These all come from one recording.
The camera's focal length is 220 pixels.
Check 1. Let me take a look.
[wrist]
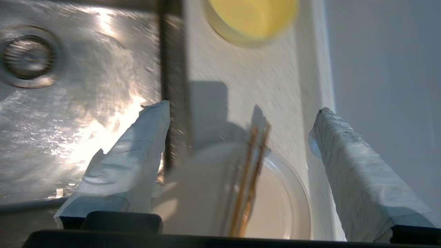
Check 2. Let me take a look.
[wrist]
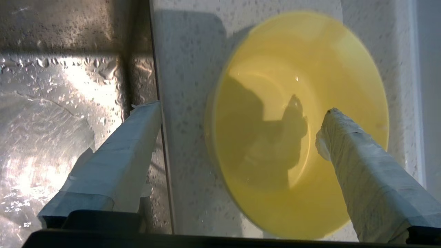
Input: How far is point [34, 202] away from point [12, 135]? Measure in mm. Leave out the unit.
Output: 96
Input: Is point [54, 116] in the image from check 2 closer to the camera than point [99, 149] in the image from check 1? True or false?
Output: True.
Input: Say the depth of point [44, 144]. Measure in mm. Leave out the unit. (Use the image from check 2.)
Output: 307
